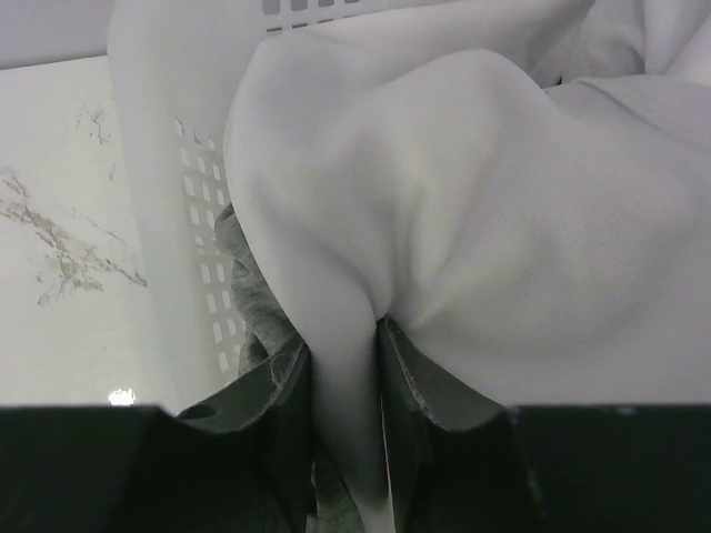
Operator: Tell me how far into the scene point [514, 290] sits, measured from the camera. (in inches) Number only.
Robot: 5.8
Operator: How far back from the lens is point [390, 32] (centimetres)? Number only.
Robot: 17.2
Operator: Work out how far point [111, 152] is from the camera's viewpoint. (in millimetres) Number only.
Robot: 235
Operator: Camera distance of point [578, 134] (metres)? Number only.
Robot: 0.149
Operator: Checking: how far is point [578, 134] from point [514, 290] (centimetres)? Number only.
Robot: 5.8
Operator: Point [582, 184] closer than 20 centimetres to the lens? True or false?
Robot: true
